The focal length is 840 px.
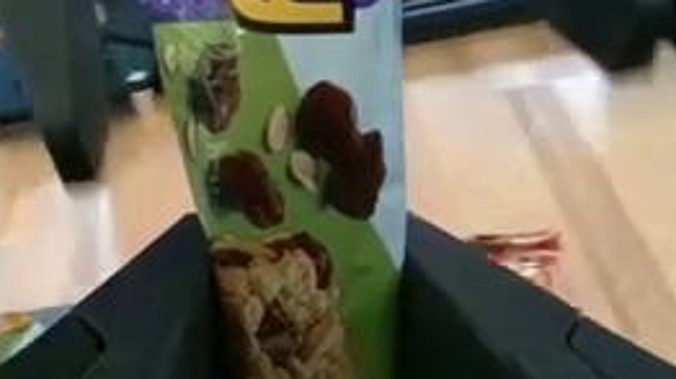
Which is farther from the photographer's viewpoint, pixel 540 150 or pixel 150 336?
pixel 540 150

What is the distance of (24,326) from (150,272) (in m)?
0.288

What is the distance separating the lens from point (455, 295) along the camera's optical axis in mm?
87

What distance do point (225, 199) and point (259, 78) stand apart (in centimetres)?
1.3

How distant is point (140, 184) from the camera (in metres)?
0.455

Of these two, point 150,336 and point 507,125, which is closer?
point 150,336

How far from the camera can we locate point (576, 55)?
19.13 inches

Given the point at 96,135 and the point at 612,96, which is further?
the point at 612,96

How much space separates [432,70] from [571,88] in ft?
0.259

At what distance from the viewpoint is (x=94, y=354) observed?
69 mm

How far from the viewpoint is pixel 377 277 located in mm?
90

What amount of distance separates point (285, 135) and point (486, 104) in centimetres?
39.0

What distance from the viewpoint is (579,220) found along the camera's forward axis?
0.384 meters

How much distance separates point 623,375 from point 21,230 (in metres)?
0.415

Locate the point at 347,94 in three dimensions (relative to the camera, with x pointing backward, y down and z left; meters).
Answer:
(-0.083, -0.009, -0.001)

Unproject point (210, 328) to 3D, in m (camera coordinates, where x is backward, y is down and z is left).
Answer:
(-0.092, 0.015, 0.014)

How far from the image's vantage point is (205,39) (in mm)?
81

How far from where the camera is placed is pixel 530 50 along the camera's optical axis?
0.498m

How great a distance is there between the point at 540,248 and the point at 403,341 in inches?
10.40

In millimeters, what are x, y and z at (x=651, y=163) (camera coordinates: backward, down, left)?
(-405, -13, -140)

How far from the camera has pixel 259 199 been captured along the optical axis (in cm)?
8.6
